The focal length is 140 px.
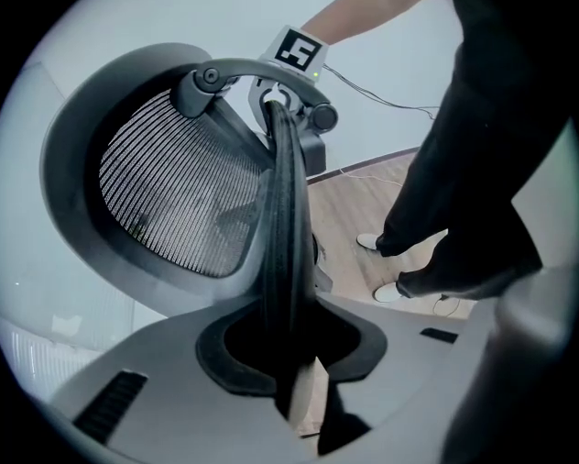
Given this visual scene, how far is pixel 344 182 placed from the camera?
127.8 cm

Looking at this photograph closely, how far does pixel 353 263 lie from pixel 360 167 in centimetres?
103.1

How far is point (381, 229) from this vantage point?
982 mm

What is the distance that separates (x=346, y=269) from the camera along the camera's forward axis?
3.094 feet

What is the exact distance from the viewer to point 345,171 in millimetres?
1324

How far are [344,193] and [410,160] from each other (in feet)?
3.217

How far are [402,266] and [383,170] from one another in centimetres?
99.7

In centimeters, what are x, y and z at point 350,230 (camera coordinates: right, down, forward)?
(49.2, -1.1, 106.2)

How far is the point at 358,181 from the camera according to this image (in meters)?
1.240

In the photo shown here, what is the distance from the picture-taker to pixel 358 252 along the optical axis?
0.966 m

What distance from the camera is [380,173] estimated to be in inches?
47.49

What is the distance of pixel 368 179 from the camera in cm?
121.7

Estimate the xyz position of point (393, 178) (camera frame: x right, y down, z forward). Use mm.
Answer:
(1041, -537, 1140)

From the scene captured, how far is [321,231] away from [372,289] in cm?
58.8

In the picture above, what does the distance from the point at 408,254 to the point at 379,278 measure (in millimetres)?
298

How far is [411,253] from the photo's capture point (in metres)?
0.831

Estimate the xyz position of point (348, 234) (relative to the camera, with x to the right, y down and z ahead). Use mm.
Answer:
(471, 19, 1052)

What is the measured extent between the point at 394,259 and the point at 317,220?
2.260ft
